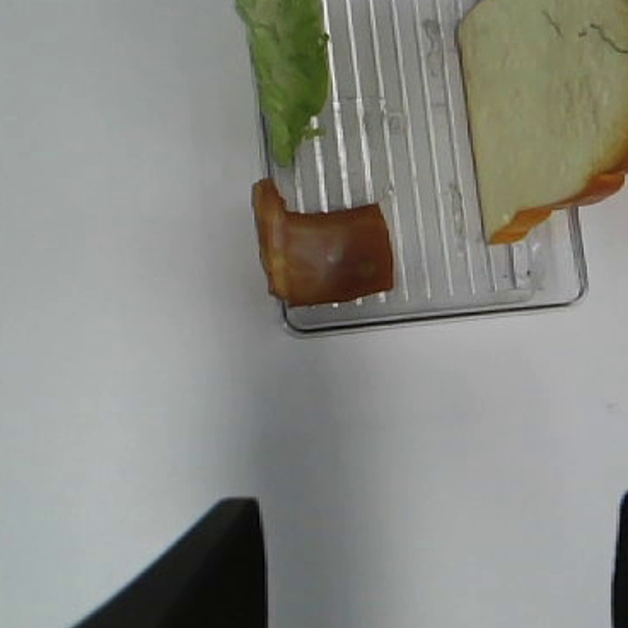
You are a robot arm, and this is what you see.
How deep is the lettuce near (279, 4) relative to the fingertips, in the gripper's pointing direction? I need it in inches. 11.3 inches.
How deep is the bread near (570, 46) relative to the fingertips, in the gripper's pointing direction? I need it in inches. 9.3 inches.
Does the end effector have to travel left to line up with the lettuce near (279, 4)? Yes.
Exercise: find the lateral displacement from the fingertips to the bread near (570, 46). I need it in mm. Right by 54 millimeters.
